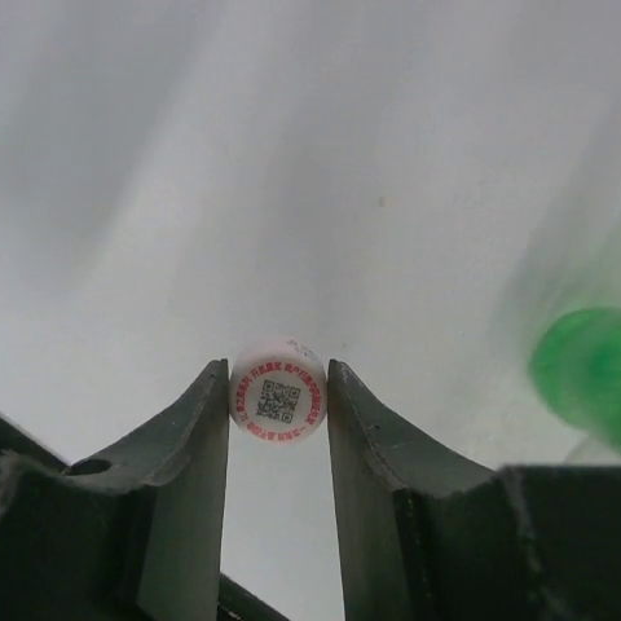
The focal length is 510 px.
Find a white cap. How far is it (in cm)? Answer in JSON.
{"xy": [280, 378], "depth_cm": 13.6}
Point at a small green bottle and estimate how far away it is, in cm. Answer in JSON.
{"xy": [610, 369], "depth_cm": 17.9}
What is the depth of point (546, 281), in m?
0.280
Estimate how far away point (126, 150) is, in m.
0.336
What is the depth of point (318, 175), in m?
0.308
